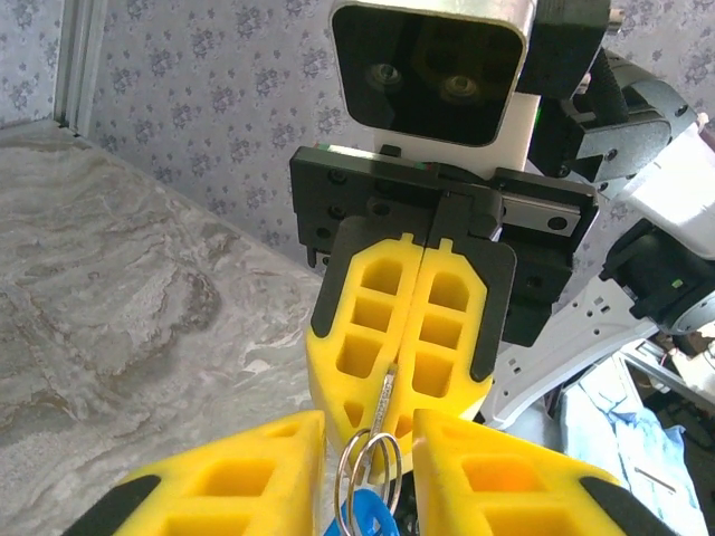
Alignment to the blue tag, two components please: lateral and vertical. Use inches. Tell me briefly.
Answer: Shift it 0.0 in right and 1.0 in down.
